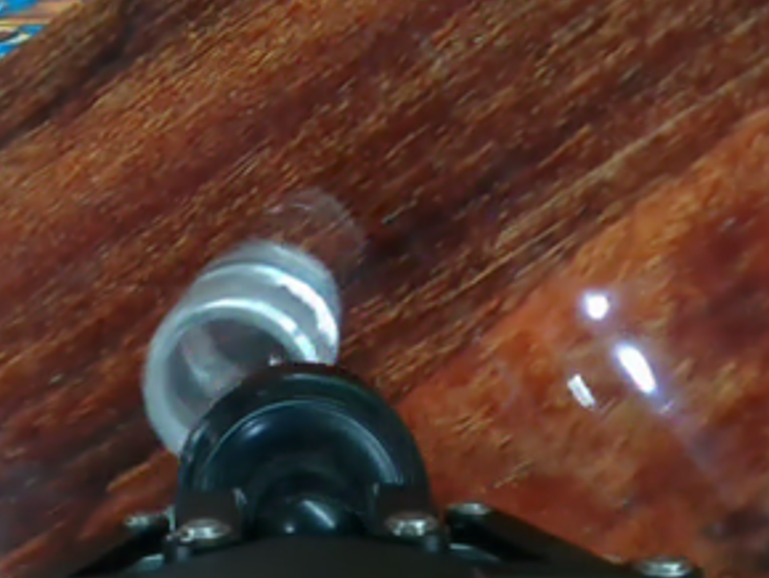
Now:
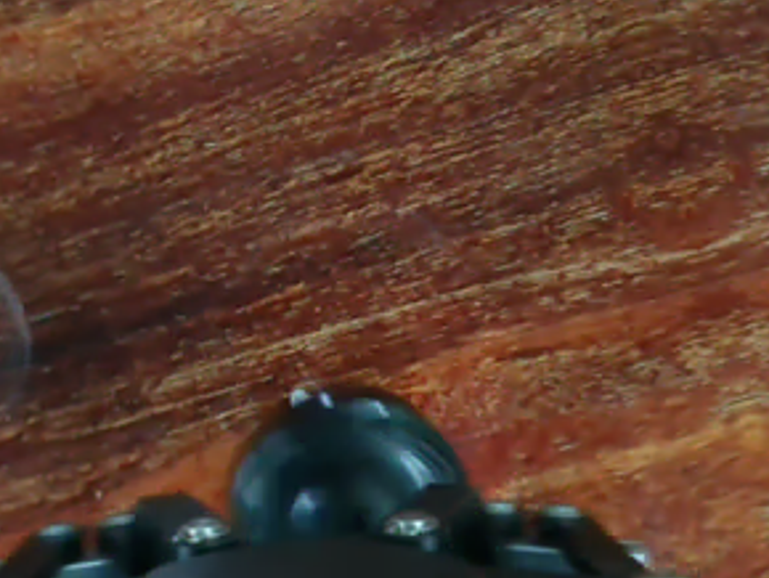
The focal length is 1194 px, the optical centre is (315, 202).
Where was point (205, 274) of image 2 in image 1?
[506, 143]
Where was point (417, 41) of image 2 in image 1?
out of view
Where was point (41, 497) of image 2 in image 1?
[432, 353]
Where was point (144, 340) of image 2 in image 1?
[474, 211]
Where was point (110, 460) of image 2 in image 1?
[476, 311]
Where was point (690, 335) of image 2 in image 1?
out of view
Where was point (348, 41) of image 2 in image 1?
out of view
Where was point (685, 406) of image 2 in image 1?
out of view
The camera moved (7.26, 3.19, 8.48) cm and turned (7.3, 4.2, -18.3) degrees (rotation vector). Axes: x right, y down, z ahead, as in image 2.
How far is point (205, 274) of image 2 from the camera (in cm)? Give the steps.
Same point in image 1: (506, 143)
Lens distortion: small
Corrected for the turn = (506, 143) rotated by (-7.3, -4.2, 18.3) degrees = (404, 342)
Disparity in x = 404 - 205 = 199 px
Pixels from centre = 404 - 315 = 89 px
Depth = (focal length * move right - pixels from centre * move ahead) / disparity = (1194 * 7.26 - 89 * 8.48) / 199 = (8668.44 - 754.72) / 199 = 7913.72 / 199 = 39.8 cm
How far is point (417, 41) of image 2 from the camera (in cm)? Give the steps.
Same point in image 1: out of view, so can't triangulate
Estimated depth ~ 39.3 cm
